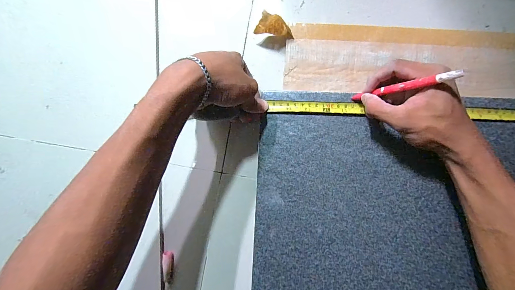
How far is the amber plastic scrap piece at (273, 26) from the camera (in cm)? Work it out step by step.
Opposite edges: (253, 31), (293, 37)
Actual span ≈ 5.7 cm
Span in pixels = √((293 − 253)² + (37 − 31)²) = 40 px
Focal length ≈ 250 px
Distance from the camera = focal length × actual span / span in pixels = 250 × 5.7 / 40 = 35.6 cm
